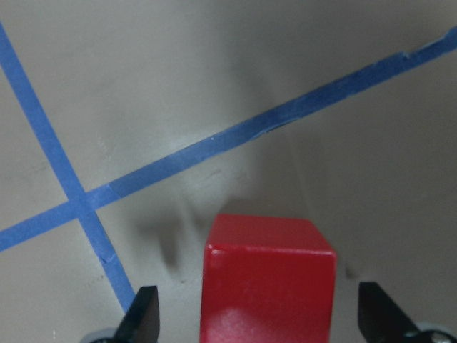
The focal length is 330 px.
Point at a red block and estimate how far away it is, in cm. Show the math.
Pixel: (270, 282)
Edge pixels: (202, 277), (335, 284)
Apparent size = √((335 - 202)² + (284 - 277)²) = 133 px
Actual size ≈ 4.9 cm
Depth = focal length × actual size / apparent size = 330 × 4.9 / 133 = 12.2 cm
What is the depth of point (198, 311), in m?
0.178
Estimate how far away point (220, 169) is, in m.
0.168
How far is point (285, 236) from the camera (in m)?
0.138
